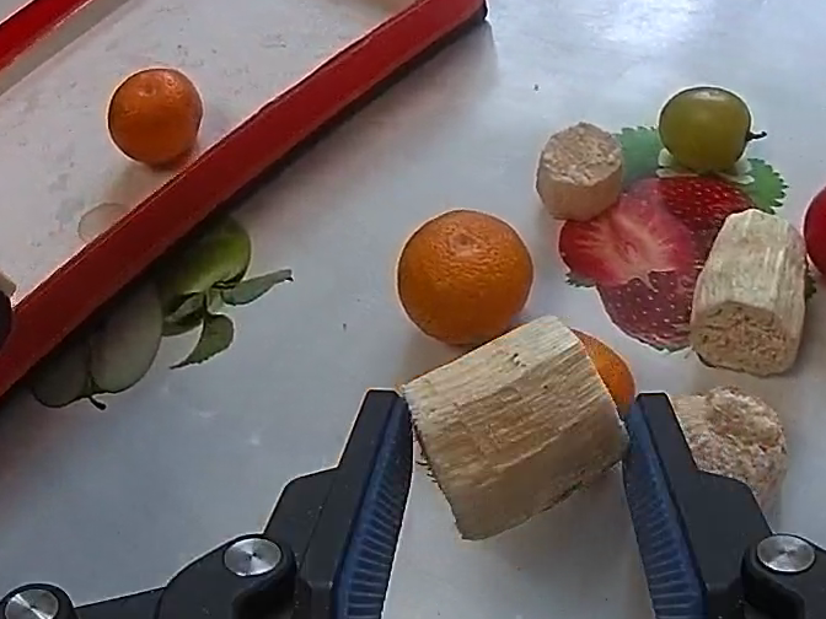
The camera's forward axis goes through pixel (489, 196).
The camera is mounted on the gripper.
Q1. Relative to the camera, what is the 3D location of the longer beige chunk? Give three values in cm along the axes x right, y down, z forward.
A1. (0.0, 3.3, 10.8)

